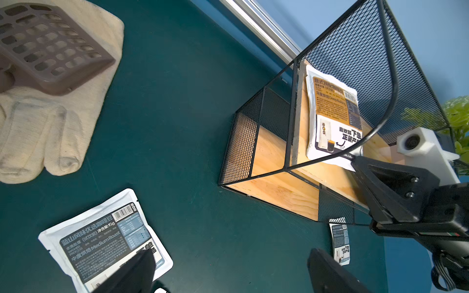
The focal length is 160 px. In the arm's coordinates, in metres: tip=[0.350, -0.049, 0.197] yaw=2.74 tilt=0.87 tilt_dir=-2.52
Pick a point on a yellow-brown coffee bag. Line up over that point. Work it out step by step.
Yellow-brown coffee bag: at (333, 112)
Going straight down, the gripper lands at: (167, 218)
Error right in the picture: about 0.140 m
Error up in the picture: about 0.118 m
Picture right, in the arm's axes = (cos(yaw), sin(yaw)) = (cos(2.74), sin(2.74)) = (-0.920, 0.391)
Picture up, in the arm's axes = (-sin(yaw), cos(yaw)) = (-0.391, -0.920)
Move = error right * picture right + error up * picture up = 0.140 * (-0.920, 0.391) + 0.118 * (-0.391, -0.920) = (-0.175, -0.054) m
Goal = tip + move = (0.350, -0.049) + (-0.175, -0.054) = (0.175, -0.103) m
Length of the move = sqrt((-0.175)^2 + (-0.054)^2) = 0.183 m
Lined up before the move (within 0.02 m)? 0.183 >= 0.02, so no
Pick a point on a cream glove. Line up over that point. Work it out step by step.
Cream glove: at (50, 113)
Going straight down, the gripper lands at: (167, 218)
Error right in the picture: about -0.147 m
Error up in the picture: about 0.120 m
Picture right, in the arm's axes = (cos(yaw), sin(yaw)) = (cos(2.74), sin(2.74)) = (-0.920, 0.391)
Picture up, in the arm's axes = (-sin(yaw), cos(yaw)) = (-0.391, -0.920)
Move = error right * picture right + error up * picture up = -0.147 * (-0.920, 0.391) + 0.120 * (-0.391, -0.920) = (0.088, -0.168) m
Goal = tip + move = (0.350, -0.049) + (0.088, -0.168) = (0.438, -0.217) m
Length of the move = sqrt(0.088^2 + (-0.168)^2) = 0.190 m
Lined up before the move (within 0.02 m)? 0.190 >= 0.02, so no
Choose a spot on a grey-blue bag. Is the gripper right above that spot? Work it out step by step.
Grey-blue bag: at (106, 241)
Going straight down, the gripper lands at: (167, 218)
Error right in the picture: about -0.073 m
Error up in the picture: about -0.021 m
Picture right, in the arm's axes = (cos(yaw), sin(yaw)) = (cos(2.74), sin(2.74)) = (-0.920, 0.391)
Picture up, in the arm's axes = (-sin(yaw), cos(yaw)) = (-0.391, -0.920)
Move = error right * picture right + error up * picture up = -0.073 * (-0.920, 0.391) + (-0.021) * (-0.391, -0.920) = (0.075, -0.009) m
Goal = tip + move = (0.350, -0.049) + (0.075, -0.009) = (0.425, -0.058) m
Length of the move = sqrt(0.075^2 + (-0.009)^2) = 0.076 m
Lined up (within 0.02 m)? 0.076 >= 0.02, so no
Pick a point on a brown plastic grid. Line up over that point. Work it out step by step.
Brown plastic grid: at (50, 46)
Going straight down, the gripper lands at: (167, 218)
Error right in the picture: about -0.156 m
Error up in the picture: about 0.196 m
Picture right, in the arm's axes = (cos(yaw), sin(yaw)) = (cos(2.74), sin(2.74)) = (-0.920, 0.391)
Picture up, in the arm's axes = (-sin(yaw), cos(yaw)) = (-0.391, -0.920)
Move = error right * picture right + error up * picture up = -0.156 * (-0.920, 0.391) + 0.196 * (-0.391, -0.920) = (0.067, -0.241) m
Goal = tip + move = (0.350, -0.049) + (0.067, -0.241) = (0.417, -0.290) m
Length of the move = sqrt(0.067^2 + (-0.241)^2) = 0.250 m
Lined up before the move (within 0.02 m)? 0.250 >= 0.02, so no
